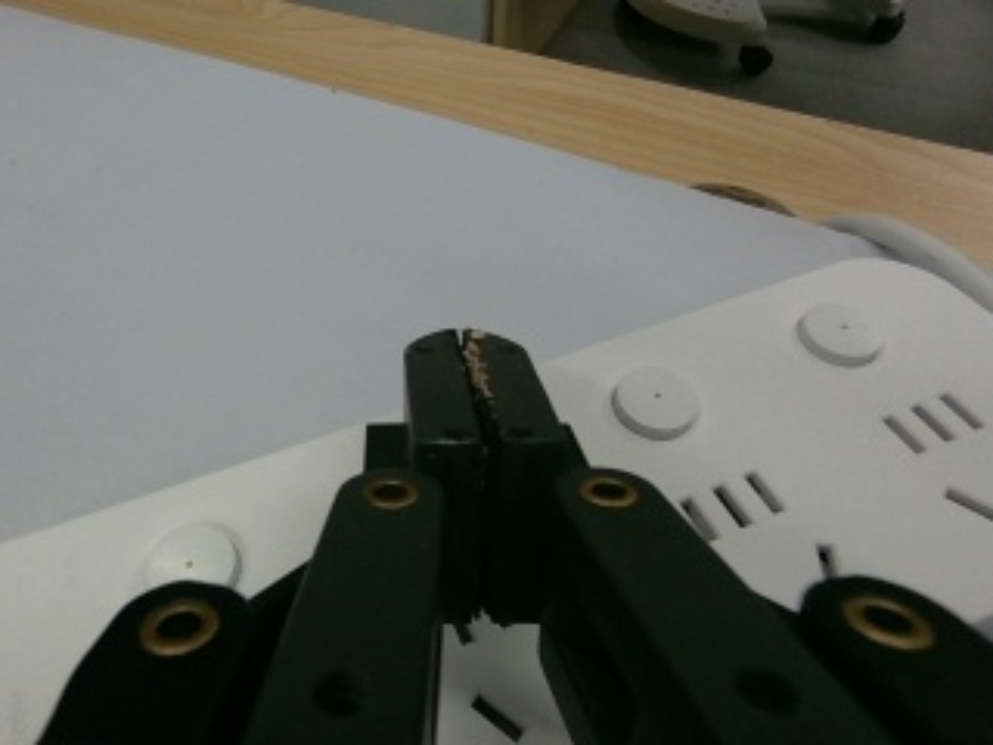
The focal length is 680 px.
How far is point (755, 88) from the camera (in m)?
1.45
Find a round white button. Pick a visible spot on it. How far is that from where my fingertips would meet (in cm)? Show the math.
Where the fingertips would meet: at (458, 411), depth ≈ 11.2 cm
Round white button: at (656, 401), depth ≈ 12.0 cm
Forward = object depth - fingertip depth = 12.0 - 11.2 = 0.8 cm
Right of the fingertips ≈ 3.6 cm
Down from the fingertips ≈ -0.1 cm
Distance = sqrt(forward^2 + right^2 + down^2) = sqrt(0.8^2 + 3.6^2 + (-0.1)^2) = 3.7 cm
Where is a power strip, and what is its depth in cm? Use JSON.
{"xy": [833, 411], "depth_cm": 11.9}
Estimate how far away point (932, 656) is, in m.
0.05
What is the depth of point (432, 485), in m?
0.07
